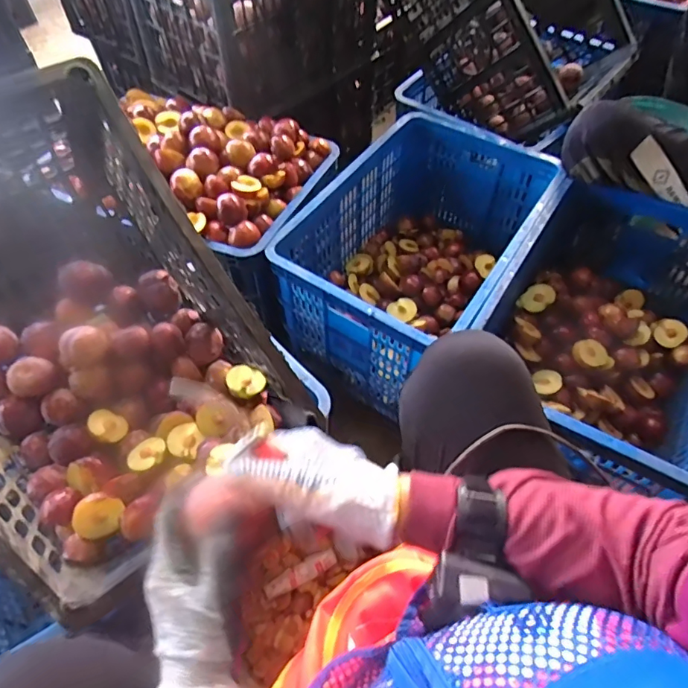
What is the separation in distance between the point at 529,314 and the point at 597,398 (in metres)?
0.212

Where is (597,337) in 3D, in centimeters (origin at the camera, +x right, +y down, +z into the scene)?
(49.3, -1.2, 96.0)

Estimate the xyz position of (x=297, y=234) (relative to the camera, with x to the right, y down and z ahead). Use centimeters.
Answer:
(-8.7, -20.5, 92.4)

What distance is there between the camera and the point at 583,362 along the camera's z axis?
902 mm

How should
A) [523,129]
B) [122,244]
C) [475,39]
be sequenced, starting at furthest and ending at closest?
[523,129] > [475,39] > [122,244]

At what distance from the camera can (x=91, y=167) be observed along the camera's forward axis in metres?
0.726

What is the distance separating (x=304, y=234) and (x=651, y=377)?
0.731 m

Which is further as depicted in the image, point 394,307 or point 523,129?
point 523,129

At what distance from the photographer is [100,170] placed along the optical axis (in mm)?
729

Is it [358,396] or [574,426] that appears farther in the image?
[358,396]

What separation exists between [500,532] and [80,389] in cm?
56.1

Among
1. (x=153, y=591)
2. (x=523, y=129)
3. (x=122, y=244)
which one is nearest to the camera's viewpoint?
(x=153, y=591)

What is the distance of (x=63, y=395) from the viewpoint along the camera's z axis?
2.185 feet

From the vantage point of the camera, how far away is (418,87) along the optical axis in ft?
3.944

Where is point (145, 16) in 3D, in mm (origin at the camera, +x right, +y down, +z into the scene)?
(-432, -714, 1075)

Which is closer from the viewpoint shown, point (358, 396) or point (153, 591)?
point (153, 591)

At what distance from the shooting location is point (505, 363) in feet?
1.749

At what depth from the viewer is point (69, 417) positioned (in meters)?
0.672

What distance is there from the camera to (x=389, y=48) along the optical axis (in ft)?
4.856

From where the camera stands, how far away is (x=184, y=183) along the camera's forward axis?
0.875 metres

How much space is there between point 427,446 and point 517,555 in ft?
0.696

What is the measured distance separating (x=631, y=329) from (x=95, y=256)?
955 mm

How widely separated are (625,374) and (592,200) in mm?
346
